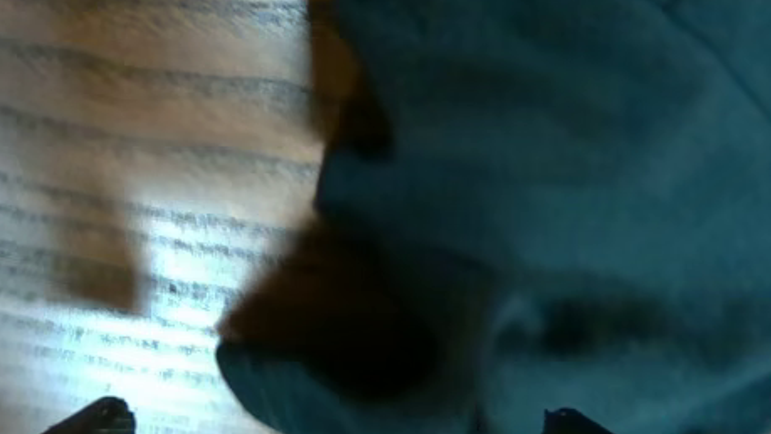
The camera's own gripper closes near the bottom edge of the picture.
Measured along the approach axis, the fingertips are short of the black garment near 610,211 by 1.6 inches.
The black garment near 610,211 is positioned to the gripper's right.
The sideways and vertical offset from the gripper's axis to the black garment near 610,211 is 2.4 inches right and 0.9 inches up.
